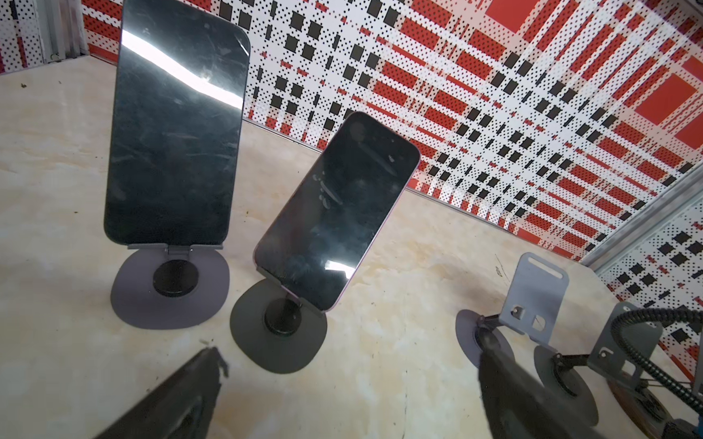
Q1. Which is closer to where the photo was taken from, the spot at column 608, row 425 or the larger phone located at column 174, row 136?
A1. Should be the larger phone located at column 174, row 136.

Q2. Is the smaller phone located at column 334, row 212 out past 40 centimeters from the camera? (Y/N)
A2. N.

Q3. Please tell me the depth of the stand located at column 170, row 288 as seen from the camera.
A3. Somewhere near 22.4 centimeters.

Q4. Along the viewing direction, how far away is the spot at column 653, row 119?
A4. Roughly 53.8 centimeters.

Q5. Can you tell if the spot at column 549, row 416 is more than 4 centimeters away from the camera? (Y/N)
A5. Y.

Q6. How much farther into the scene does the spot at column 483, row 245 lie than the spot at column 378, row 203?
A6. It's 31.4 centimeters deeper.

